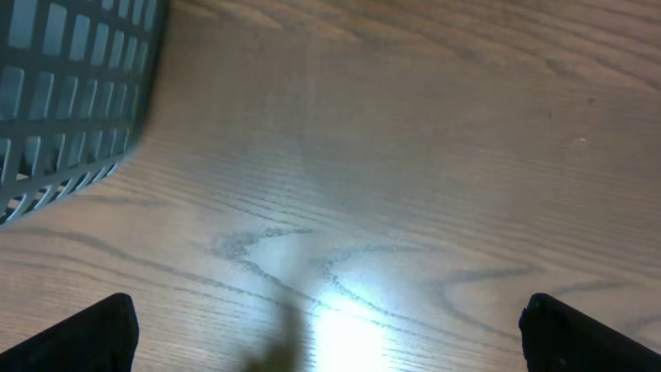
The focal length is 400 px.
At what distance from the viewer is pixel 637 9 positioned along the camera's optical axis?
1.150 ft

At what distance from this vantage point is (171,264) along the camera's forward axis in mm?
404

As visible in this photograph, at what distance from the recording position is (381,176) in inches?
15.06

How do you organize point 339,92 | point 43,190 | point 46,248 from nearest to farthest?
point 43,190 → point 339,92 → point 46,248

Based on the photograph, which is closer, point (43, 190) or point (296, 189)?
point (43, 190)

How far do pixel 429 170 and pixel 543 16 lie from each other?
0.17 m

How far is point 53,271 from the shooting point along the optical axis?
1.347 ft

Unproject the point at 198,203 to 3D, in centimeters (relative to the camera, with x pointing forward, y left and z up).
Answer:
(39.3, 13.1, -1.7)

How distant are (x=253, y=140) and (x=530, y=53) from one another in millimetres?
267

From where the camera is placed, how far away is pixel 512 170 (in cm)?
37.7

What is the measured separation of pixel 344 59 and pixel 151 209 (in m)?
0.24

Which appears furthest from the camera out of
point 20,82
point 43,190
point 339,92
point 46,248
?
point 46,248

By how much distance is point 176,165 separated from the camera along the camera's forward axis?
388 millimetres

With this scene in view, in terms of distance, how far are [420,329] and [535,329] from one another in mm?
341

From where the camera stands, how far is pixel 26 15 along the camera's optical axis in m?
0.18

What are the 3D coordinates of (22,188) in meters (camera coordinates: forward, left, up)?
(0.218, 0.172, -0.001)

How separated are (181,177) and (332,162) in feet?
0.49

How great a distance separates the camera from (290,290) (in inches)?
15.89

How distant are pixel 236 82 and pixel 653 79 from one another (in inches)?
15.01

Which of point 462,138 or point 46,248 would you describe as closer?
point 462,138

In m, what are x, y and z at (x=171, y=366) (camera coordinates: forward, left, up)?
(0.421, 0.168, -0.191)

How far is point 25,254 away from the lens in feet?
1.34
